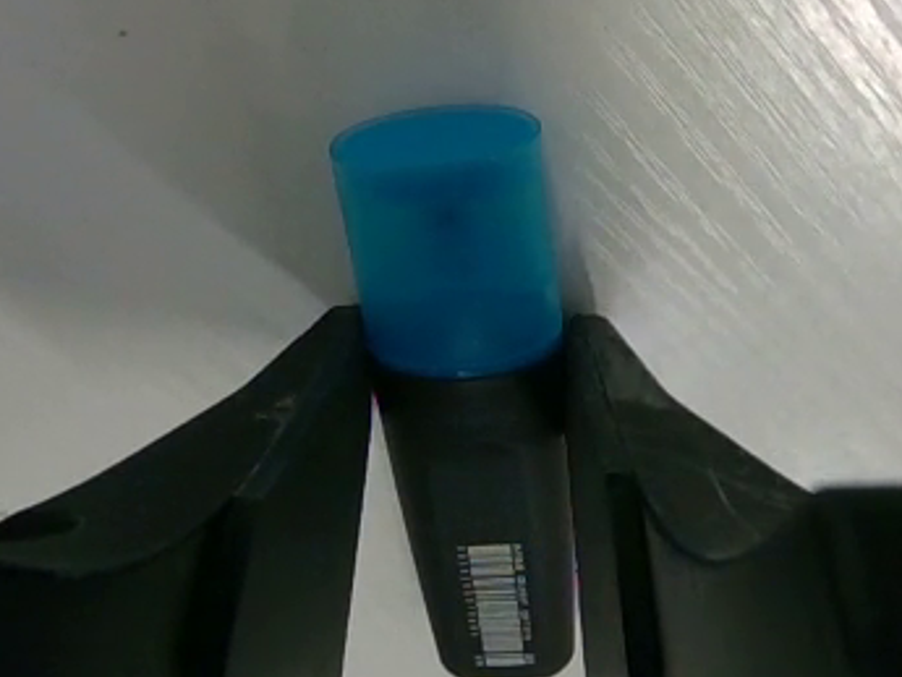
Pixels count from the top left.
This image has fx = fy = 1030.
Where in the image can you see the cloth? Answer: cloth not found
